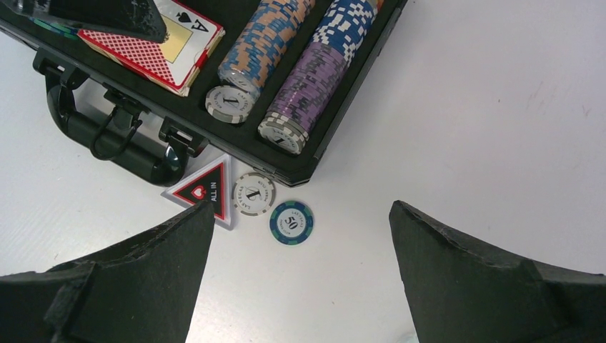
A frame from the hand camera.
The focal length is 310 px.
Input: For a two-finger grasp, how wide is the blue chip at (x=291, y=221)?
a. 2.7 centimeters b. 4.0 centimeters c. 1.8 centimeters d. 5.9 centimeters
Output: b
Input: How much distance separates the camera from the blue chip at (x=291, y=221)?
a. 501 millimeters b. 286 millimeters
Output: b
